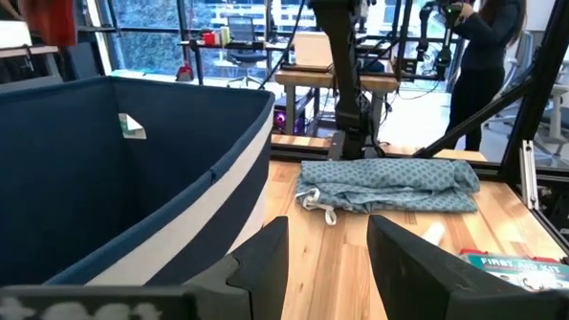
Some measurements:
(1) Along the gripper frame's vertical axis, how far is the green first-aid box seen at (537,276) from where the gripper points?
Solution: The gripper should go 20.0 cm down.
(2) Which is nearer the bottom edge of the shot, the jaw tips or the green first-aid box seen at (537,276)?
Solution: The green first-aid box seen at (537,276) is nearer the bottom of the shot than the jaw tips.
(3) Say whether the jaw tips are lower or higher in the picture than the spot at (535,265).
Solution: In the picture, the jaw tips appear higher than the spot at (535,265).
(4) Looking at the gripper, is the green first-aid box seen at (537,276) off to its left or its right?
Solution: Easy: right.
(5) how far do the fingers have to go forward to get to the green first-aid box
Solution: About 23.0 cm.
